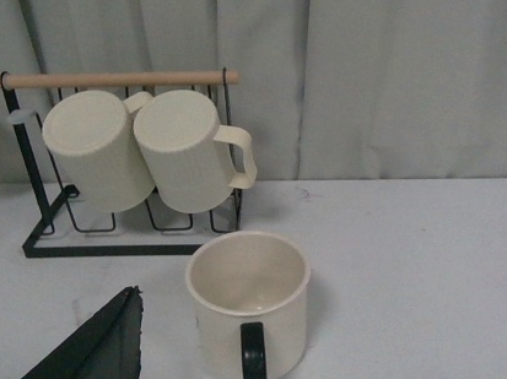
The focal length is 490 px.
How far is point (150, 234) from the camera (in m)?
0.54
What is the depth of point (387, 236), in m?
0.54
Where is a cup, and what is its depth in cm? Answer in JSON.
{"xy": [247, 279], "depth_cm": 43.0}
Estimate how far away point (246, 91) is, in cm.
55.0
